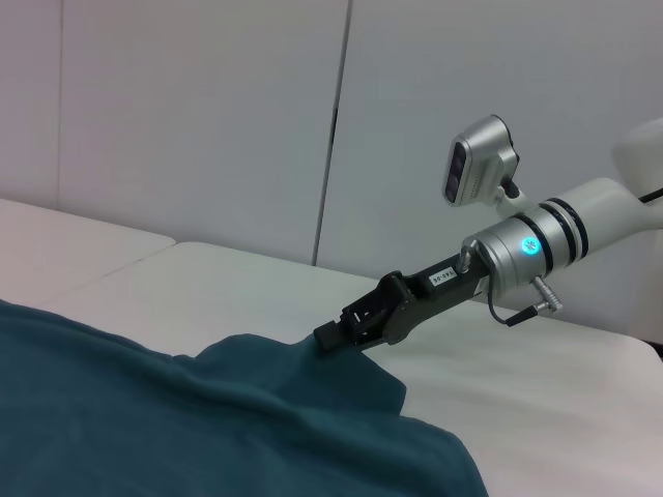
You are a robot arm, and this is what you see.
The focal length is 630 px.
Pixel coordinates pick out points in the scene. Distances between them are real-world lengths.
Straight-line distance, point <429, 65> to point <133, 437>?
524mm

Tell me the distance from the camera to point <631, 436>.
506mm

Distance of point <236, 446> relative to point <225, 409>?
40mm

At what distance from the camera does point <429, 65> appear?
727mm

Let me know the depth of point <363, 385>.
493mm

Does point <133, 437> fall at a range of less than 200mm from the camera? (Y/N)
N

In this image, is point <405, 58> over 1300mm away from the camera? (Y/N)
N

